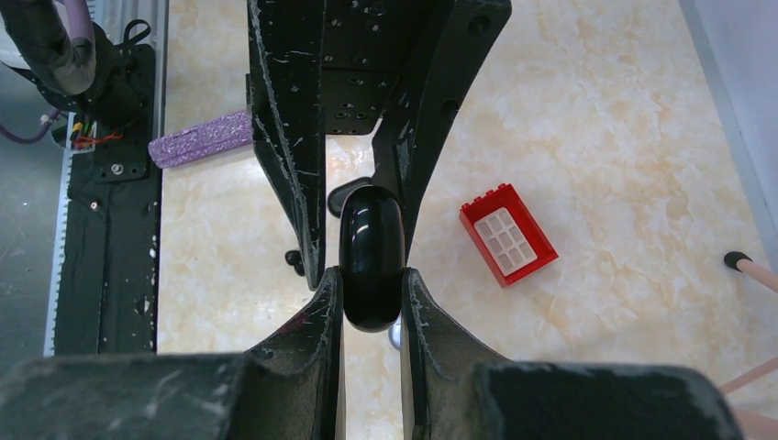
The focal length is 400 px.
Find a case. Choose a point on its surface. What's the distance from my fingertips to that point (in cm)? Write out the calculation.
Where the fingertips would meet: pixel (378, 277), depth: about 14.9 cm
Case: pixel (370, 247), depth: about 13.3 cm
Forward = object depth - fingertip depth = 13.3 - 14.9 = -1.6 cm
Right of the fingertips: about -0.2 cm
Down from the fingertips: about -1.2 cm
Total distance = sqrt(forward^2 + right^2 + down^2) = sqrt((-1.6)^2 + (-0.2)^2 + (-1.2)^2) = 2.0 cm
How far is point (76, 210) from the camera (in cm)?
49.5
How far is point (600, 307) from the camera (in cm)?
44.1
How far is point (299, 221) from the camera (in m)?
0.172
